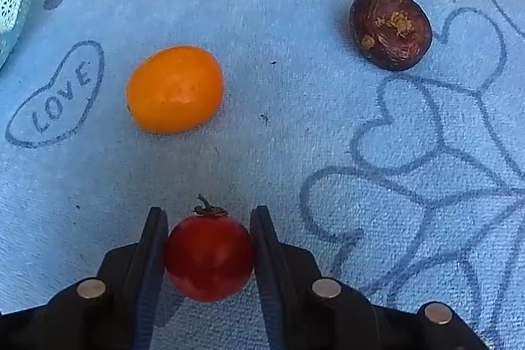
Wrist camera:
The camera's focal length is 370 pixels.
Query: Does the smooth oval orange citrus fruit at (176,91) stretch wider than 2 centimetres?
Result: Yes.
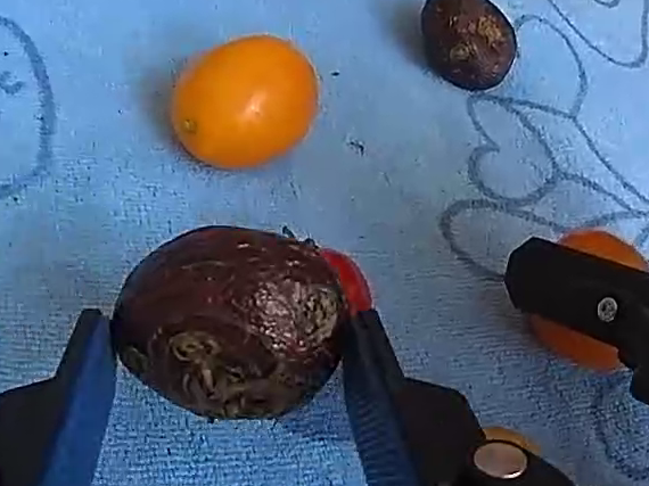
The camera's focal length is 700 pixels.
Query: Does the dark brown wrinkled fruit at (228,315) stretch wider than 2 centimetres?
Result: Yes.
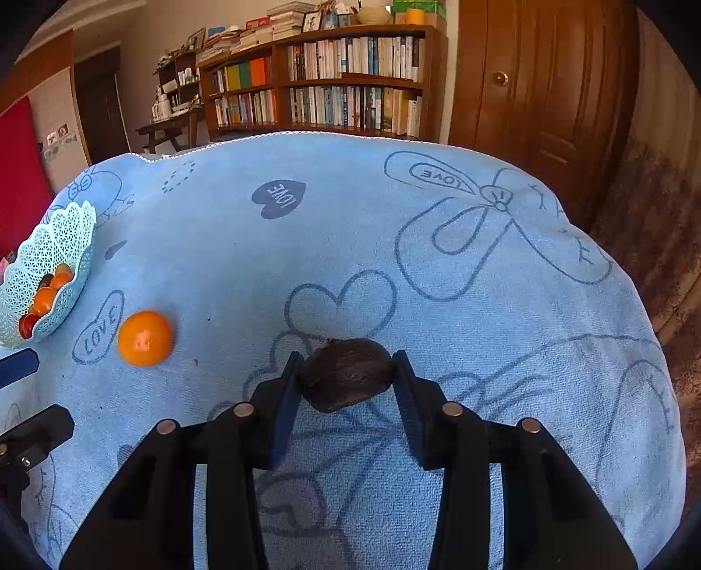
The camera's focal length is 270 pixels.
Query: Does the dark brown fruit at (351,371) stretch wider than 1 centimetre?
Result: Yes.
